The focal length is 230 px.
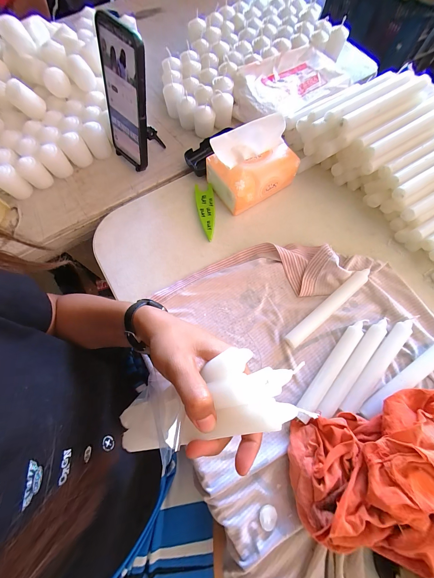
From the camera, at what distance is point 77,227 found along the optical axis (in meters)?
0.388

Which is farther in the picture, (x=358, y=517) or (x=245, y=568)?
(x=245, y=568)

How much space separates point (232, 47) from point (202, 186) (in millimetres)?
309

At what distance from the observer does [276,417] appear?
0.474 ft

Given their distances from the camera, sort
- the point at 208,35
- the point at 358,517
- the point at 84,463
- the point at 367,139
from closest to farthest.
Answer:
1. the point at 358,517
2. the point at 84,463
3. the point at 367,139
4. the point at 208,35

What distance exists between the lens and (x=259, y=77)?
42.6cm

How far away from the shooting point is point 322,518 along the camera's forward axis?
21.6cm

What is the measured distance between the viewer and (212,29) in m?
0.469

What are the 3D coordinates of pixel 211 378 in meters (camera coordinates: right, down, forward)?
(-0.004, 0.068, 0.171)

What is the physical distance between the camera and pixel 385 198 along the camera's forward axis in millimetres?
351

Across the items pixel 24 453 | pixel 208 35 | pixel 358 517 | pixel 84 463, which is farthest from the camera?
pixel 208 35

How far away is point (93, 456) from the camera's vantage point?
256 mm

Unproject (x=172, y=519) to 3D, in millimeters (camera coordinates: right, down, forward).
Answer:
(-73, 377, 369)

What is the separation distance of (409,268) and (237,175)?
11.90 inches

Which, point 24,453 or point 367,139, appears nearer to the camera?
point 24,453

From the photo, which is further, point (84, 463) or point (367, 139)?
point (367, 139)

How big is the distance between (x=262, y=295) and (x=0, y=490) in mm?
311

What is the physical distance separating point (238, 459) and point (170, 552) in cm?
35.2

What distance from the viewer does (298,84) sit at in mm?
436

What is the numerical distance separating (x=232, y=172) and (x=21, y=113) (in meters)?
0.396

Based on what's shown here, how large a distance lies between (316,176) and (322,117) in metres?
0.091

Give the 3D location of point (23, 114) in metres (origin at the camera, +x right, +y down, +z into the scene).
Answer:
(-0.343, -0.309, 0.398)

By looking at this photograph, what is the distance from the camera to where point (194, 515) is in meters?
0.369
